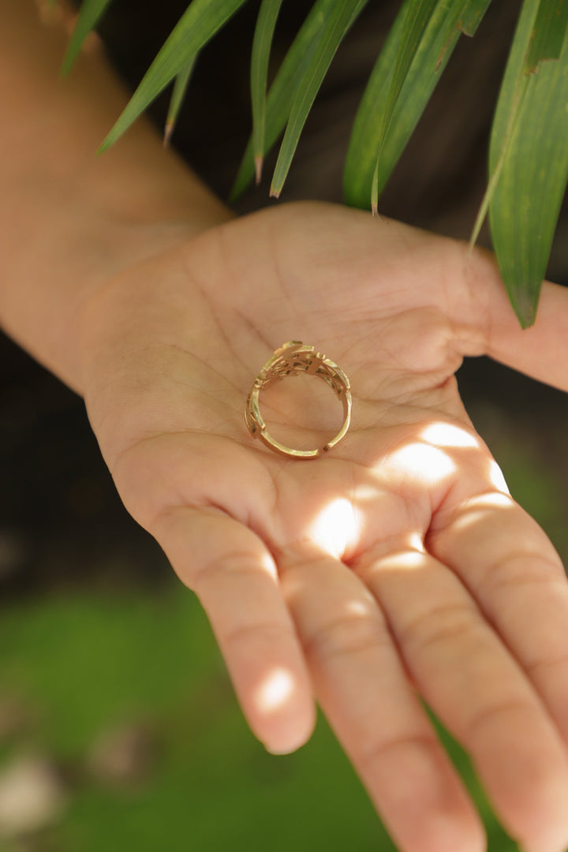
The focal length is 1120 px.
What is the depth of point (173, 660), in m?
0.26
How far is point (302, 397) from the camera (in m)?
0.21
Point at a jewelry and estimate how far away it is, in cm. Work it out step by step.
Location: (293, 366)
Edges: (272, 450), (314, 349)
Span in pixels = √((314 - 272)² + (450 - 349)²) = 109 px
True span ≈ 2.0 cm
Distance from the camera = focal length · true span / span in pixels = 1120 · 2.0 / 109 = 20.6 cm
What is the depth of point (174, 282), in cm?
21.9
